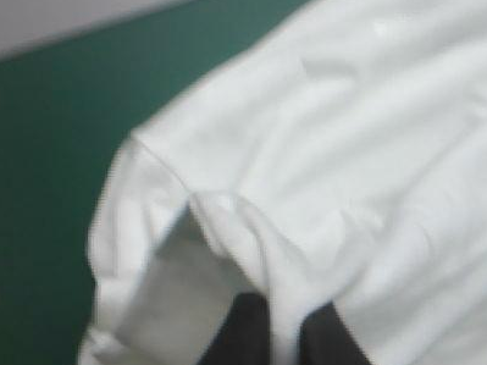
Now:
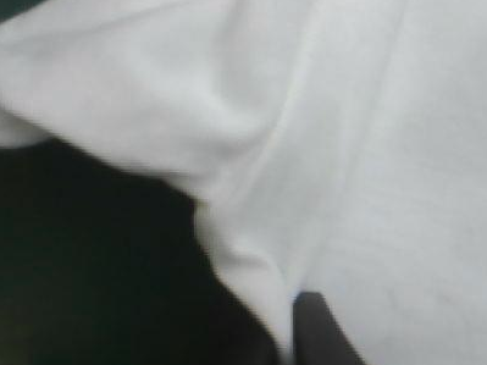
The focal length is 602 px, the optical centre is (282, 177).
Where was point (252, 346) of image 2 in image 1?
on the gripper
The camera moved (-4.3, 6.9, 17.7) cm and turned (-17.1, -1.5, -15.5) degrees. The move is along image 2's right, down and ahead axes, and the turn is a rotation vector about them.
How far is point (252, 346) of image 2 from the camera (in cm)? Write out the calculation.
In image 1: it moves with the camera, so can't triangulate
Depth by eye ≈ 9.3 cm
